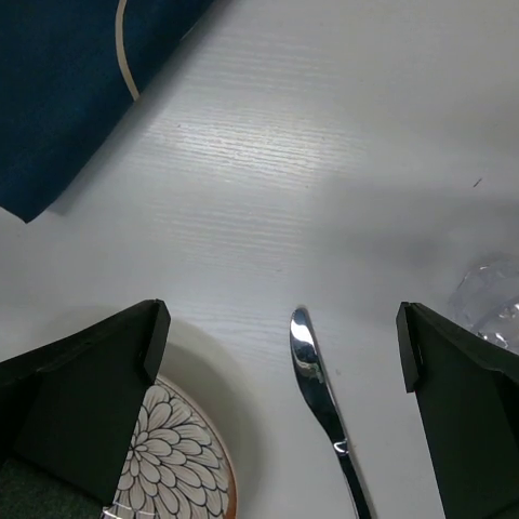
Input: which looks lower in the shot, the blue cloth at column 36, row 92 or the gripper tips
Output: In the shot, the gripper tips appear lower than the blue cloth at column 36, row 92.
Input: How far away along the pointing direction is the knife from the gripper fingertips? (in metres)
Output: The knife is 0.050 m ahead.
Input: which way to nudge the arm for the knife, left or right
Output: Right, as far as I can tell.
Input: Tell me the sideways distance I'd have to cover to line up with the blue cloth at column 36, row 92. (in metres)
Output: 0.162 m left to line up with the blue cloth.
